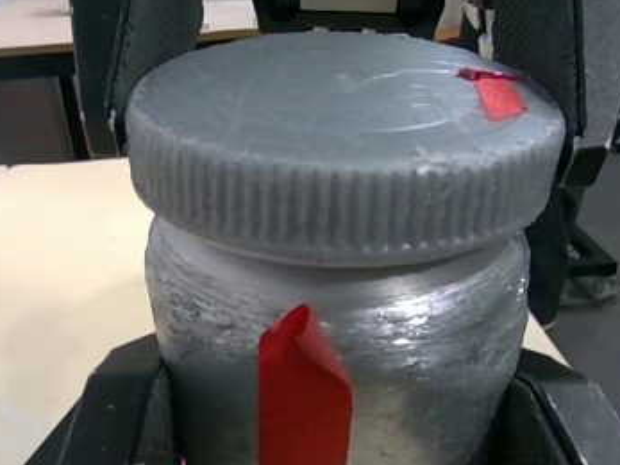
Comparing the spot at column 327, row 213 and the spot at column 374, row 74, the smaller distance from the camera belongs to the spot at column 327, row 213.
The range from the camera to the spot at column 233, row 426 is 75 millimetres.
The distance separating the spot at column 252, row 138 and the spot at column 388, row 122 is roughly 13 millimetres.
